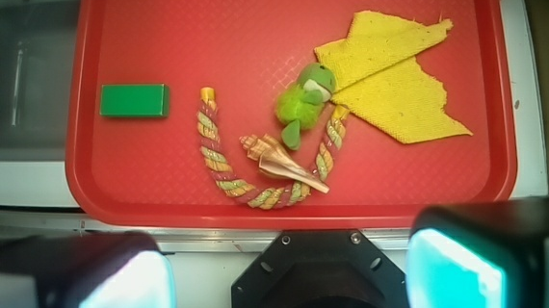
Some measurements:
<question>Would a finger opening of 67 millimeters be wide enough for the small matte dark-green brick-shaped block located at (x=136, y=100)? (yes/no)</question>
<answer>yes</answer>
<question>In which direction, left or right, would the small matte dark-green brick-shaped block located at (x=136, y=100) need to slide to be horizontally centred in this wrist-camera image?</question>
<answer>right</answer>
